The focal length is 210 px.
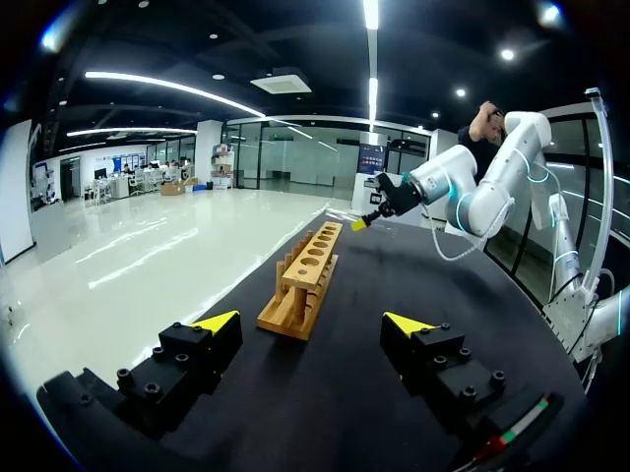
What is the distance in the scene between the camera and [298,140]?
18.841ft

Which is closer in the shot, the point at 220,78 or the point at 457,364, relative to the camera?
the point at 457,364

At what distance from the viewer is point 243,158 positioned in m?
5.92

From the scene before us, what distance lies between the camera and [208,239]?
2.59 meters

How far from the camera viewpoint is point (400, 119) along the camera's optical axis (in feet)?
15.24

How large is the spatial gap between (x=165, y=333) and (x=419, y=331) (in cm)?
10.5

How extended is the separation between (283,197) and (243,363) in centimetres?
520.9

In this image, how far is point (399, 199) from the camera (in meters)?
0.47

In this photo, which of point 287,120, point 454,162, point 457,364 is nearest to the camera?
point 457,364

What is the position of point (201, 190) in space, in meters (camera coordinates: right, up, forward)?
(-3.837, 1.612, 5.796)

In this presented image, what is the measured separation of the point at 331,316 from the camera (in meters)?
0.28

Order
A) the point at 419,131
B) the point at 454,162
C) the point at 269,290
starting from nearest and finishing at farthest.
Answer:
1. the point at 269,290
2. the point at 454,162
3. the point at 419,131

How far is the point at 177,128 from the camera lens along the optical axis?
16.707ft

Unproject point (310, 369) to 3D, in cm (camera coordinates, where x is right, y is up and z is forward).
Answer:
(-1.0, -13.7, 18.9)

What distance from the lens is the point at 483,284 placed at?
0.39 metres

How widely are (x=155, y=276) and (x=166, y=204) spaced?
367.9 centimetres

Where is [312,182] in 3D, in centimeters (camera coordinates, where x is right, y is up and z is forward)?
(-22.0, 171.9, 602.1)

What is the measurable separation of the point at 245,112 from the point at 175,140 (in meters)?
2.87

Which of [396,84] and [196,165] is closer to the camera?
[396,84]

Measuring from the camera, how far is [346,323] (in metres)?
0.27

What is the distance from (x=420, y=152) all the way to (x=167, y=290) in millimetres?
6572

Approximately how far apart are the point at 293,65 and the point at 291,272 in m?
4.07

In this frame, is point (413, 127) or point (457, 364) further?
point (413, 127)
